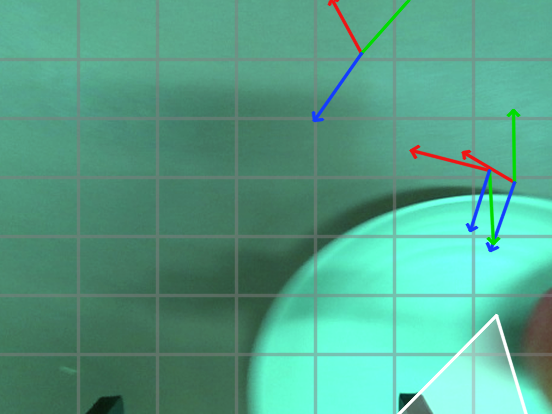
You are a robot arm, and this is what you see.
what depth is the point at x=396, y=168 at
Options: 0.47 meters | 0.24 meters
0.24 meters
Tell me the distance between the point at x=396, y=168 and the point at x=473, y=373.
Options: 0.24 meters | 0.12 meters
0.12 meters
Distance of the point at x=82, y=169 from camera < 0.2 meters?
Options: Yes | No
No
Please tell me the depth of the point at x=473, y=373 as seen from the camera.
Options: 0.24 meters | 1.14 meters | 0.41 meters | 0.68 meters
0.24 meters
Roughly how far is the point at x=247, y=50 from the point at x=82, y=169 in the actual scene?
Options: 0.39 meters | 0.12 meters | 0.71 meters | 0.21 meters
0.12 meters
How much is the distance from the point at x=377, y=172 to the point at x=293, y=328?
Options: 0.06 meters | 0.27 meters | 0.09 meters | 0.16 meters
0.09 meters
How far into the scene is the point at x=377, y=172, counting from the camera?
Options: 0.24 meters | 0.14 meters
0.24 meters
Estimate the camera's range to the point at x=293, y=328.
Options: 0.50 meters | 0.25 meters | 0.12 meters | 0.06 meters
0.25 meters
